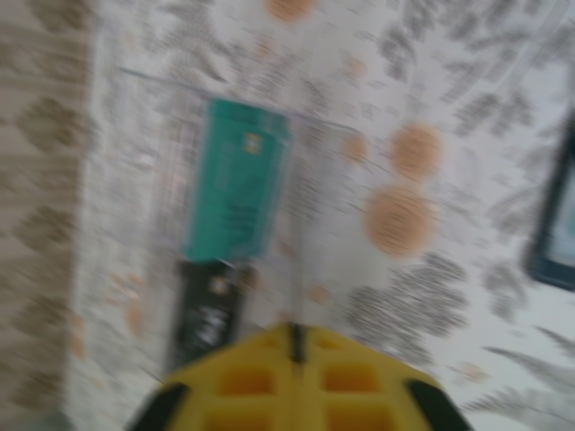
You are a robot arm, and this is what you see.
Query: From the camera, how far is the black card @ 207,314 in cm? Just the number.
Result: 23.4
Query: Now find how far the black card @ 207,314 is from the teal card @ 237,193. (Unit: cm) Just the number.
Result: 8.6
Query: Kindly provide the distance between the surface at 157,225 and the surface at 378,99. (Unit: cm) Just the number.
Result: 25.0
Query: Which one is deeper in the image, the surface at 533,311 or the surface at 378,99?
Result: surface at 378,99
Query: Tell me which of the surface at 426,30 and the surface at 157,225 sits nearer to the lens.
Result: surface at 426,30
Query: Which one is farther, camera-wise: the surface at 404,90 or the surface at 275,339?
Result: surface at 404,90
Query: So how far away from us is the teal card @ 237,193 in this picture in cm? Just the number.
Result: 21.1
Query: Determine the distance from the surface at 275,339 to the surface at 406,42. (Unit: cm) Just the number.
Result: 18.3
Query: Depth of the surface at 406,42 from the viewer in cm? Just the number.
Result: 19.5
